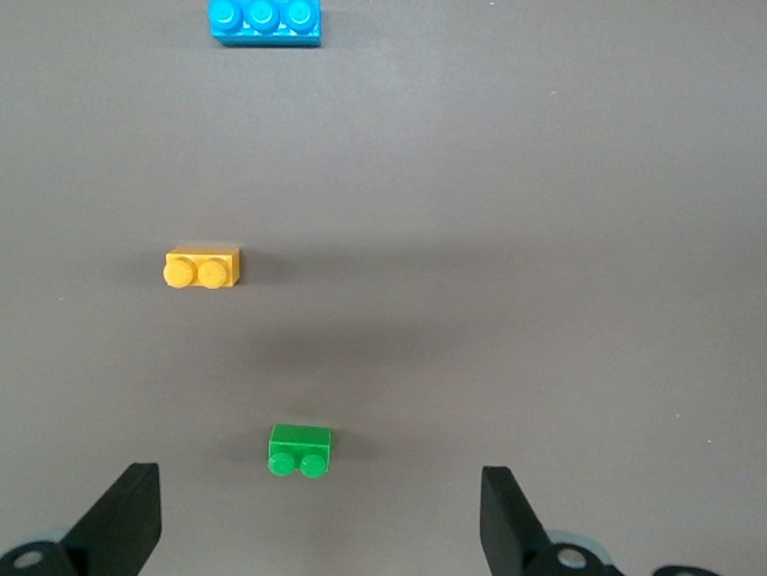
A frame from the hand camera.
Query: Scanning sideways across the image, starting from which edge, right or left, would the blue three-stud brick at pixel (x=265, y=20) turn up sooner? Format: JSON
Result: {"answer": "left"}
Query: Would turning the camera left reduce the error in centring the yellow block at pixel (x=201, y=271)? Format: JSON
Result: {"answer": "yes"}
Query: Which answer, left or right, is the mistaken side of the gripper where the green two-stud brick at pixel (x=300, y=451) sits in the camera view? Format: JSON
Result: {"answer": "right"}
Query: If the goal is to get the yellow block at pixel (x=201, y=271) farther from the photo's vertical midline, should I tap its left or right side? Format: JSON
Result: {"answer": "right"}
Query: After a quarter turn clockwise of the image, which of the blue three-stud brick at pixel (x=265, y=20) or the yellow block at pixel (x=201, y=271) lies closer to the left edge? Format: JSON
Result: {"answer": "the yellow block"}
